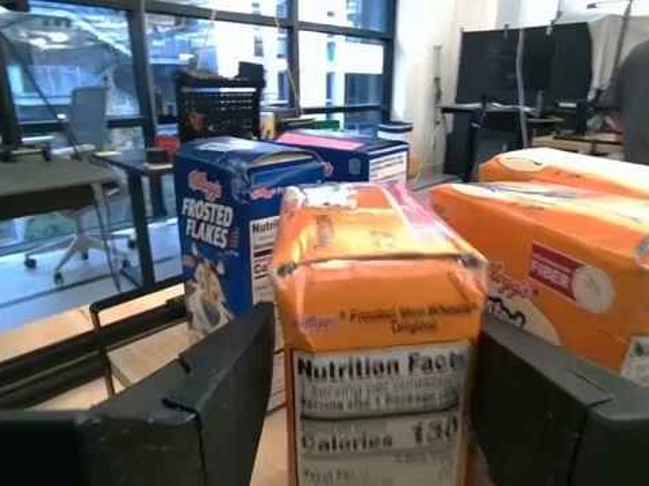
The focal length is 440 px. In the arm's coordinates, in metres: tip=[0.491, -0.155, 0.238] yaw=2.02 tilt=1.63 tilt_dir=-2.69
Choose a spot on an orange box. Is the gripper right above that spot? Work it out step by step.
Orange box: pixel (377, 274)
Where the gripper would land: (367, 317)
Error right in the image ≈ -0.001 m
Error up in the image ≈ -0.030 m (measured in the arm's xy plane; from this camera angle, the point appears above the landing spot)
Image right, in the arm's axes = (cos(yaw), sin(yaw)) = (cos(2.02), sin(2.02)) = (-0.434, 0.901)
Image up, in the arm's axes = (-sin(yaw), cos(yaw)) = (-0.901, -0.434)
Move = error right · image right + error up · image up = -0.001 · (-0.434, 0.901) + (-0.030) · (-0.901, -0.434) = (0.027, 0.012) m
Goal = tip + move = (0.491, -0.155) + (0.027, 0.012) = (0.518, -0.143) m
Distance to move = √(0.027² + 0.012²) = 0.030 m
Lined up (within 0.02 m)? 0.030 ≥ 0.02, so no
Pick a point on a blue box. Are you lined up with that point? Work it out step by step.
Blue box: pixel (237, 173)
Where the gripper would land: (367, 317)
Error right in the image ≈ -0.046 m
Error up in the image ≈ 0.075 m
Image right, in the arm's axes = (cos(yaw), sin(yaw)) = (cos(2.02), sin(2.02)) = (-0.434, 0.901)
Image up, in the arm's axes = (-sin(yaw), cos(yaw)) = (-0.901, -0.434)
Move = error right · image right + error up · image up = -0.046 · (-0.434, 0.901) + 0.075 · (-0.901, -0.434) = (-0.048, -0.074) m
Goal = tip + move = (0.491, -0.155) + (-0.048, -0.074) = (0.443, -0.229) m
Distance to move = √((-0.048)² + (-0.074)²) = 0.088 m
Lined up (within 0.02 m)? 0.088 ≥ 0.02, so no
